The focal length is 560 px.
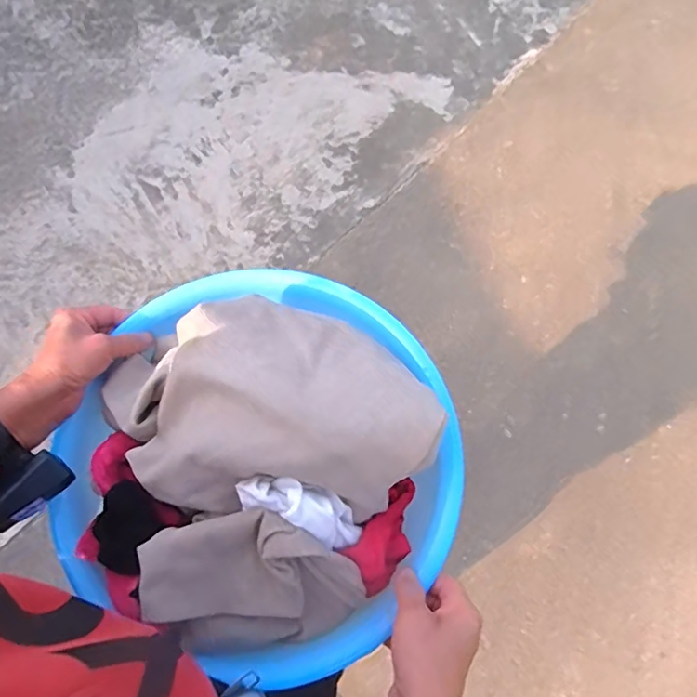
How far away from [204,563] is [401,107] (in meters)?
2.04

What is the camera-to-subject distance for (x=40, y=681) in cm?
20.9

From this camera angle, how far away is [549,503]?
4.682 feet

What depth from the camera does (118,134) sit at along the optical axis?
2.01 metres

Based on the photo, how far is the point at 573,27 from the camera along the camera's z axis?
2429 millimetres

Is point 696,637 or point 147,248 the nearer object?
point 696,637

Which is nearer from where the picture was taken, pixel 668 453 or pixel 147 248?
pixel 668 453

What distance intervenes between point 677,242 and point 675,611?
1.13m

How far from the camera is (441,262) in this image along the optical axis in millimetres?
1784

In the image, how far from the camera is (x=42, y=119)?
2034 millimetres

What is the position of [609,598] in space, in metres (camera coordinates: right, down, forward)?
(0.606, 0.587, 1.338)

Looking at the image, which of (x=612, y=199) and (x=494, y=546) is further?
(x=612, y=199)

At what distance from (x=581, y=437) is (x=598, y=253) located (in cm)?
63.2

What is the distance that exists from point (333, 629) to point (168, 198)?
1.71m

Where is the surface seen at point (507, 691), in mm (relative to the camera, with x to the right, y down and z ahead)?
(346, 753, 1228)

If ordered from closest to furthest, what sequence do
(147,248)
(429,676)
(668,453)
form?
1. (429,676)
2. (668,453)
3. (147,248)

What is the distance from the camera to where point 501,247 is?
5.982 feet

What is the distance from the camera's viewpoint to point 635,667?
1281 millimetres

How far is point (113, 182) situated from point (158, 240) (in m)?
0.30

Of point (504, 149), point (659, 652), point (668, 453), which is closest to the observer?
point (659, 652)

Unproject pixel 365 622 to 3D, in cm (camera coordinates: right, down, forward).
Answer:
(1.3, 21.5, 43.4)

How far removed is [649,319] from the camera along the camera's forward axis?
172.3cm

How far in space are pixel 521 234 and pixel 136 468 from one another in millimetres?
1654
